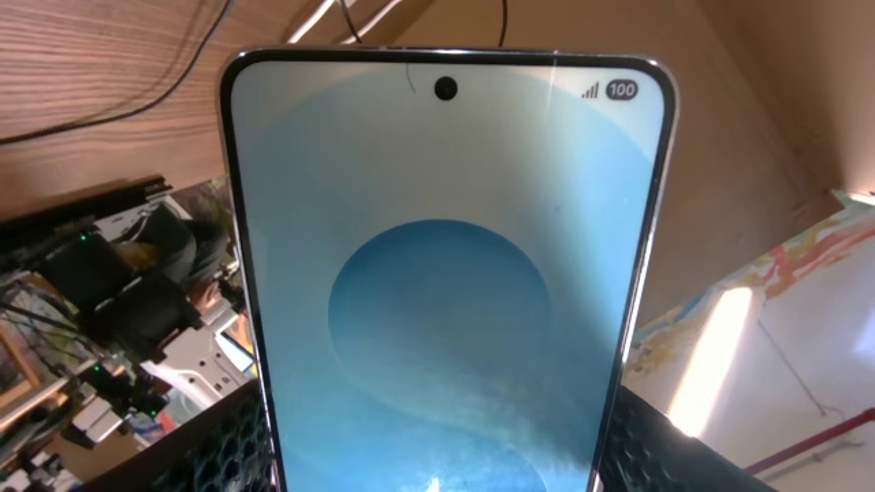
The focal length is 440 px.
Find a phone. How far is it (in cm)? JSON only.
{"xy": [447, 171], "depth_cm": 7.3}
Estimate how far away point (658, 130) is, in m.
0.07
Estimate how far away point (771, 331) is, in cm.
240.1
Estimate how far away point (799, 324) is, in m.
2.33
